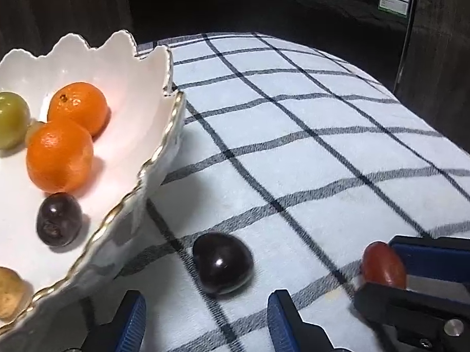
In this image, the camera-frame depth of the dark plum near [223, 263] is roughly 13 cm.
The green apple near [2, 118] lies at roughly 20 cm from the camera.
